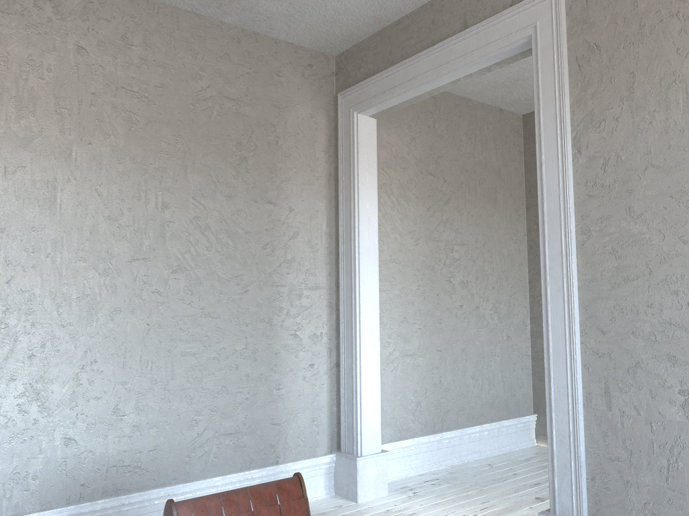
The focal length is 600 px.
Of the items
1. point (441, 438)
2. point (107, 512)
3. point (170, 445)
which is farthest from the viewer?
point (441, 438)

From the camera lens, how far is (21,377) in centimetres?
316

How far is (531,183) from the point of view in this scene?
5.98 m

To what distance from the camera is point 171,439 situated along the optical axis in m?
3.63

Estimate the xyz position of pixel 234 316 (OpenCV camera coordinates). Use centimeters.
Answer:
(-90, 39, 395)

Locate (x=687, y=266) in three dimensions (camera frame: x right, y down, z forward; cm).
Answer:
(134, 4, 251)

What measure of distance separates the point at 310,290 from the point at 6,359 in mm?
1931

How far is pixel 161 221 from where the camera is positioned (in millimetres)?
3691

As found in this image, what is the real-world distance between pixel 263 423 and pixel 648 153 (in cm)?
287

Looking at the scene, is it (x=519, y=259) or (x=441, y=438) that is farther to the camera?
(x=519, y=259)

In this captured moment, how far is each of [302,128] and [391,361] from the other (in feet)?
6.38

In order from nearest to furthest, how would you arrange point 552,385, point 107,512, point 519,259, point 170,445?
point 552,385, point 107,512, point 170,445, point 519,259

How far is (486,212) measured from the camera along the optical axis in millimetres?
5643

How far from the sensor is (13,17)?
10.7 feet

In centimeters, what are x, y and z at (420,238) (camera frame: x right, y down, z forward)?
(43, -16, 508)

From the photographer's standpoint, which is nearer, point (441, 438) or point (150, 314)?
point (150, 314)

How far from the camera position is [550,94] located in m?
3.05

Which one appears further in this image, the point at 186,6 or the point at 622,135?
the point at 186,6

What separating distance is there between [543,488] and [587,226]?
2388 millimetres

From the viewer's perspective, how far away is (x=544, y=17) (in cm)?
310

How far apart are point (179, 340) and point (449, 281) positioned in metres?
2.46

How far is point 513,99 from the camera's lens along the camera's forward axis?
18.6 ft

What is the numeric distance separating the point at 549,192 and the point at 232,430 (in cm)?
247
